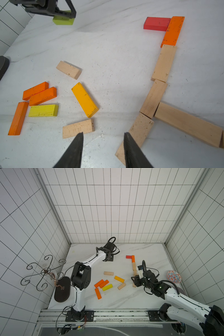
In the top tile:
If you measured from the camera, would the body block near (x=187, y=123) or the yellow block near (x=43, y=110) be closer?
body block
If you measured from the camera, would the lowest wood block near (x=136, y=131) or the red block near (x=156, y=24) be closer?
lowest wood block
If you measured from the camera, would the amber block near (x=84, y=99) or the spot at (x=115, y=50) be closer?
amber block near (x=84, y=99)
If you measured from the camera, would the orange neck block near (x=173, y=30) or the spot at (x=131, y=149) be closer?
spot at (x=131, y=149)
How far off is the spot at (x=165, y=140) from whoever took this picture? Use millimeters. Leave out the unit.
181
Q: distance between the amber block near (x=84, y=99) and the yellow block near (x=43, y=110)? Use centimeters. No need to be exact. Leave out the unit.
13
